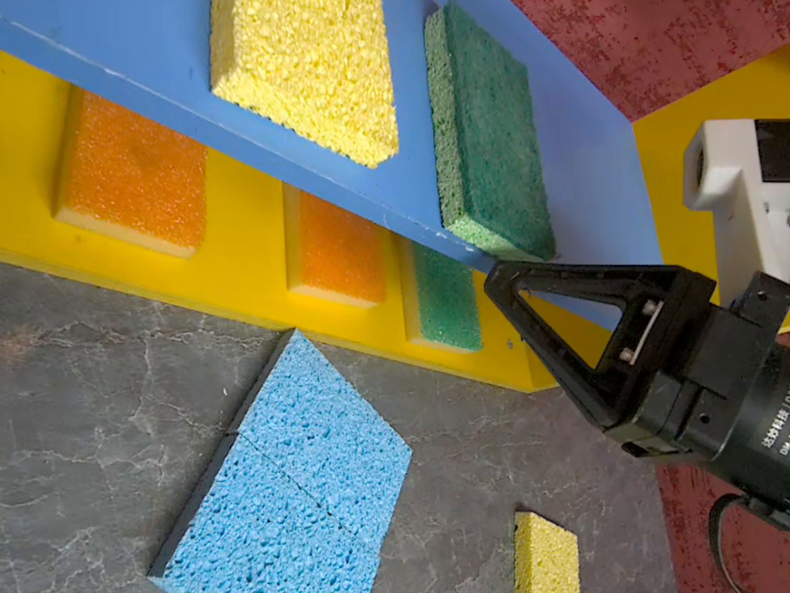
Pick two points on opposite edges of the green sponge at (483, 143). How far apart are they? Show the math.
Real span ≈ 12.2 cm
Edge pixels: (462, 9), (502, 257)
Apparent span = √((502 − 462)² + (257 − 9)²) = 251 px
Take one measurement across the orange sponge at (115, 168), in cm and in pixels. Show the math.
Real span ≈ 6.9 cm
Edge pixels: (64, 153), (205, 196)
Apparent span = √((205 − 64)² + (196 − 153)²) = 147 px
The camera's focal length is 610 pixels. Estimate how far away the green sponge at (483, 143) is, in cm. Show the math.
Distance from the camera = focal length × real span / apparent span = 610 × 12.2 / 251 = 29.6 cm
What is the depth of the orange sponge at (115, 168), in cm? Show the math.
Distance from the camera = focal length × real span / apparent span = 610 × 6.9 / 147 = 28.6 cm
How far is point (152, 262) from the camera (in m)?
0.316
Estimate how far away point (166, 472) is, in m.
0.305
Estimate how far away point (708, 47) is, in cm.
63.7
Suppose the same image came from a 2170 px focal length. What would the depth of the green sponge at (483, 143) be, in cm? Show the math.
Distance from the camera = focal length × real span / apparent span = 2170 × 12.2 / 251 = 105.5 cm
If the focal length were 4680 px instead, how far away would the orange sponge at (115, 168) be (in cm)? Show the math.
Distance from the camera = focal length × real span / apparent span = 4680 × 6.9 / 147 = 219.7 cm
